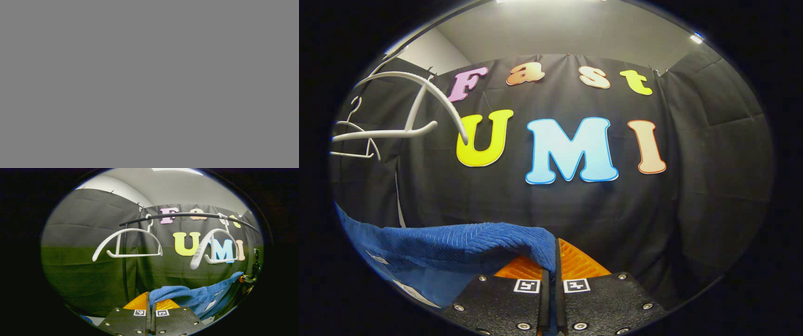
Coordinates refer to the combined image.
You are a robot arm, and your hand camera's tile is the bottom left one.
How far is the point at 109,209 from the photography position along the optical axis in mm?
697

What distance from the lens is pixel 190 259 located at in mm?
717

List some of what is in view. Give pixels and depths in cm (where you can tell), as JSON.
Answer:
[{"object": "fabric", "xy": [211, 305]}, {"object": "black rail", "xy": [187, 214], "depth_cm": 22.1}, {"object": "blue ribbed garment", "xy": [187, 295]}]

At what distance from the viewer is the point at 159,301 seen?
0.09 meters

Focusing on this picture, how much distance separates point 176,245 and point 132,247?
0.57 m

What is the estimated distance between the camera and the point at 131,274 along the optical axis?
3.120 ft

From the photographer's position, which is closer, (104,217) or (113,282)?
(104,217)

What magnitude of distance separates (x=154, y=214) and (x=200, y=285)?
1.25 meters

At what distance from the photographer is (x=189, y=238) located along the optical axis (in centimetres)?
75.5

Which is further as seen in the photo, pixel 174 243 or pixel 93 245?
pixel 174 243

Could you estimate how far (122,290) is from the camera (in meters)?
0.85

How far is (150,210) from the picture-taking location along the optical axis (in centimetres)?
105.2

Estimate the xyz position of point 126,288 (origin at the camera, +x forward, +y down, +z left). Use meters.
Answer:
(0.394, 0.249, 0.140)

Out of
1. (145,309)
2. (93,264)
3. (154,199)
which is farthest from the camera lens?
(154,199)

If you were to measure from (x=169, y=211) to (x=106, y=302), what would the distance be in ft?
5.48

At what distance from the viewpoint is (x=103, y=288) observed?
652 millimetres

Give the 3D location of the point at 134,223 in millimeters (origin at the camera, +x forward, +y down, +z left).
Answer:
(1021, -506, 223)

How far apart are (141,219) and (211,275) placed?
2.783 ft
